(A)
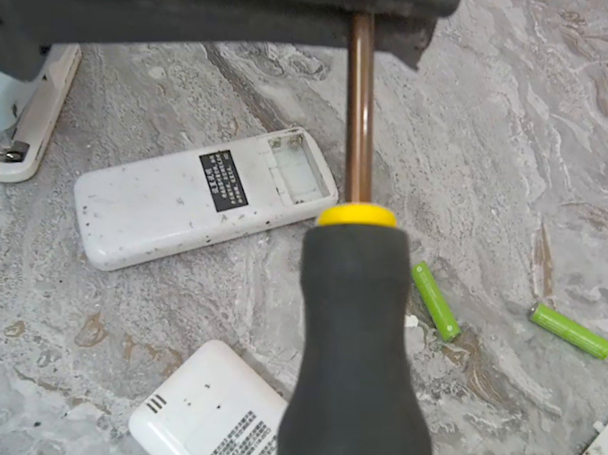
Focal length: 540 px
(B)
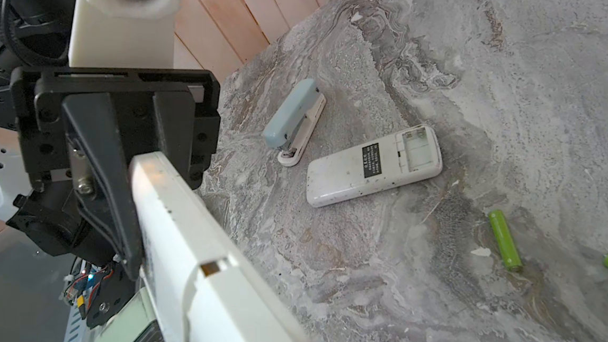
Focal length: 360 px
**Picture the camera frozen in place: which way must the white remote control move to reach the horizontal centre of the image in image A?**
right

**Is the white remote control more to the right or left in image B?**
right

